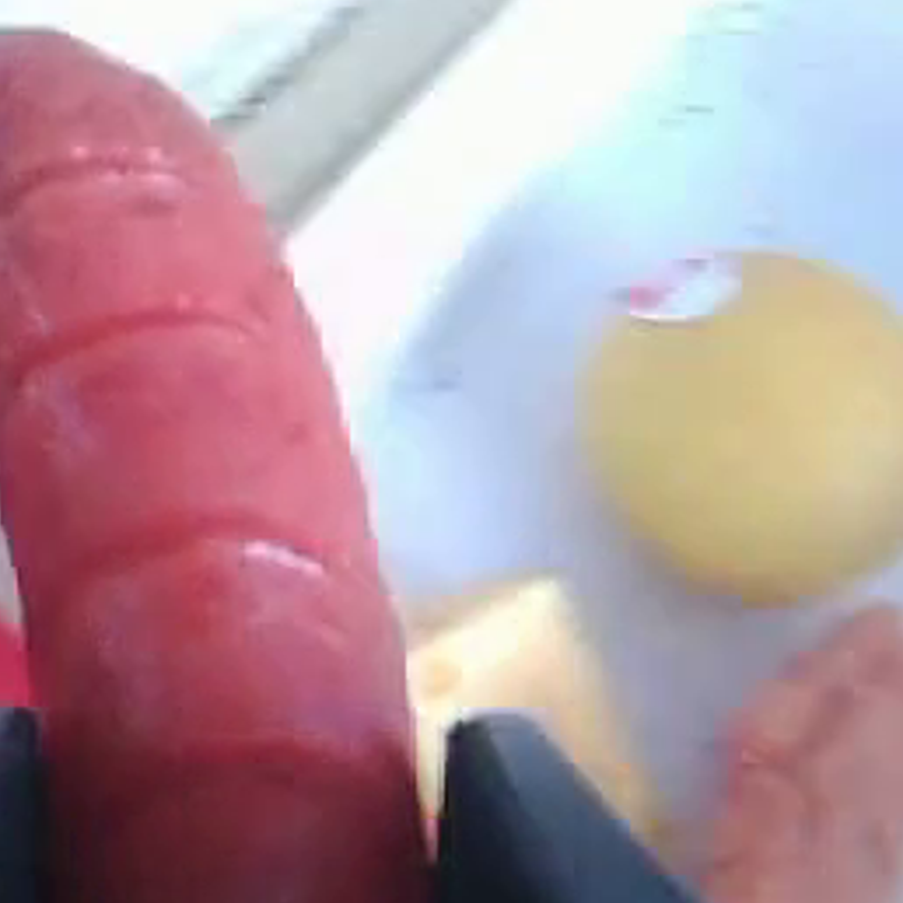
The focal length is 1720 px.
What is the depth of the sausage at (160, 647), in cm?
10.9
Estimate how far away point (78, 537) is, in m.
0.106
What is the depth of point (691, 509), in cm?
27.0
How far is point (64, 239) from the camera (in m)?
0.114
